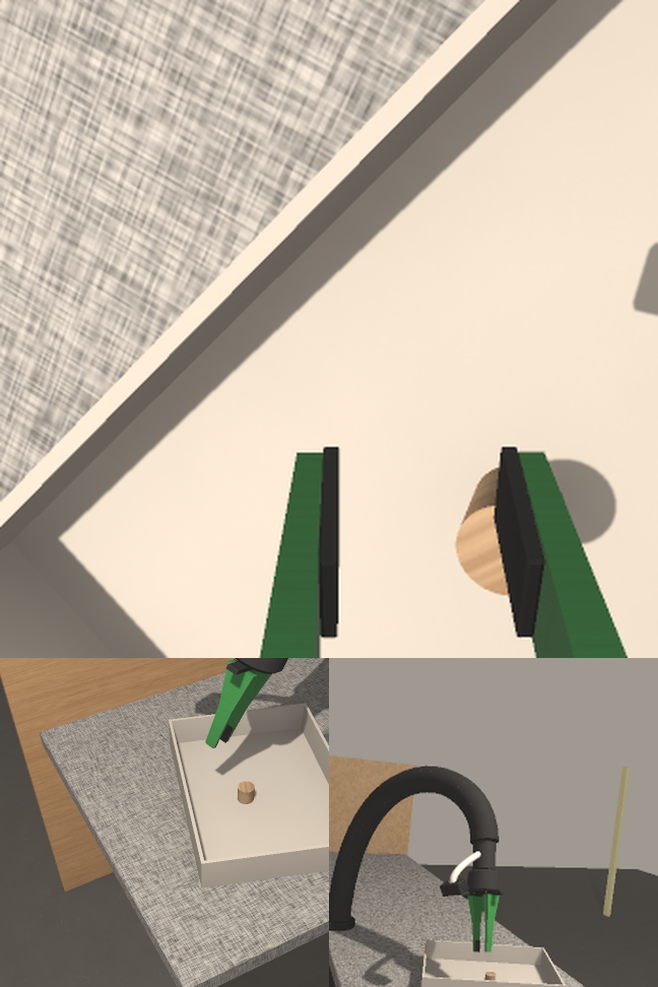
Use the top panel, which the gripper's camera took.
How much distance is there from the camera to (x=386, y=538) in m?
0.24

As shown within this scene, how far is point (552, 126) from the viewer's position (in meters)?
0.20

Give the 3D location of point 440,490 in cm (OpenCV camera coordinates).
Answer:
(2.8, 4.1, 22.9)

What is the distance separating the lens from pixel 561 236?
7.90 inches

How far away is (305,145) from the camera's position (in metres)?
0.22

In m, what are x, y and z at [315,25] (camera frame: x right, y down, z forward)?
(-0.003, -0.070, 0.209)

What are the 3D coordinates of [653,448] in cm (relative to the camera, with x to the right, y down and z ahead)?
(7.5, 2.8, 20.7)

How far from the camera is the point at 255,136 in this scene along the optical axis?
221 millimetres

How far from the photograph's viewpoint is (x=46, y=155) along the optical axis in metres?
0.24

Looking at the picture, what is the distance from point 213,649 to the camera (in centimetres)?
26.9

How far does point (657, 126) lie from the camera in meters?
0.19

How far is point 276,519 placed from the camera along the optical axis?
24.8 cm
